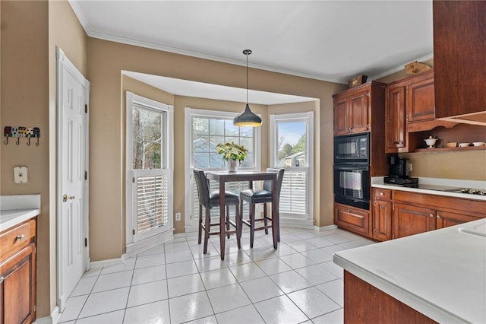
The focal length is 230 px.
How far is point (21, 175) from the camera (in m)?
1.692
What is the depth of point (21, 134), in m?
1.695
